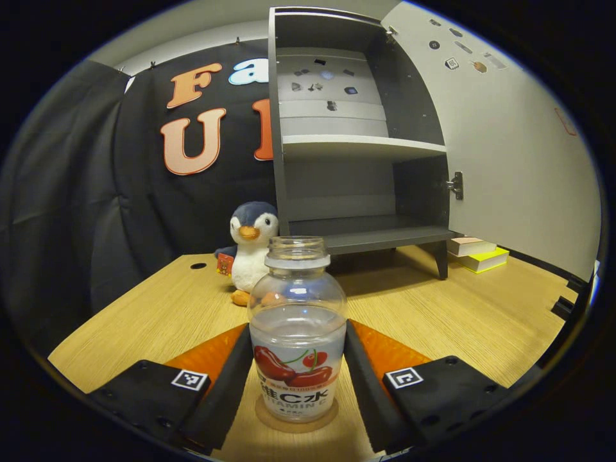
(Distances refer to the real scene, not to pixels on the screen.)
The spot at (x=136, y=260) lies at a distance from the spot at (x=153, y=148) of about 59.7 cm.
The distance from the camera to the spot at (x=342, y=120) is 56.1 cm.
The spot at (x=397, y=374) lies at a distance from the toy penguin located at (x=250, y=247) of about 35.0 cm.
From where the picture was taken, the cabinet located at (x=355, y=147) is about 34.9 cm away.
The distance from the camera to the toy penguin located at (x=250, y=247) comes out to 37.6 cm.
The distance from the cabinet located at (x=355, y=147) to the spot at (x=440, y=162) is 21.0 cm.
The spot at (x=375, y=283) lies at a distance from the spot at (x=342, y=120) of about 55.4 cm.
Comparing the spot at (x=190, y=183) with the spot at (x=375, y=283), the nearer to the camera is the spot at (x=375, y=283).
